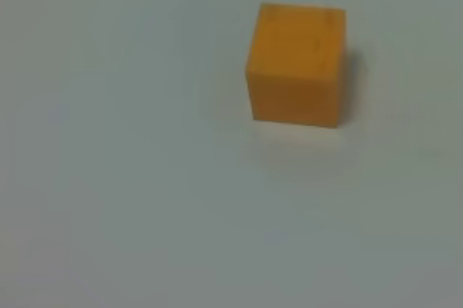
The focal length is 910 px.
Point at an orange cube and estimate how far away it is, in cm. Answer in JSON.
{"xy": [298, 64], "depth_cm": 38.9}
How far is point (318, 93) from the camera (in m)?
0.392
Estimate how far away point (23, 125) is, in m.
0.428
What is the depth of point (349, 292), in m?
0.362
